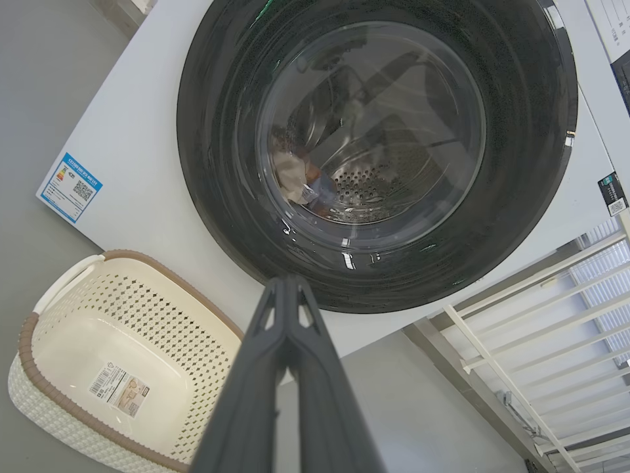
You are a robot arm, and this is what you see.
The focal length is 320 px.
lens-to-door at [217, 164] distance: 0.399 meters
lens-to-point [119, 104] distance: 0.380 meters
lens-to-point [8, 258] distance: 0.402 meters
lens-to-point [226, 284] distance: 0.528 meters
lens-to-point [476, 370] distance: 1.452 meters
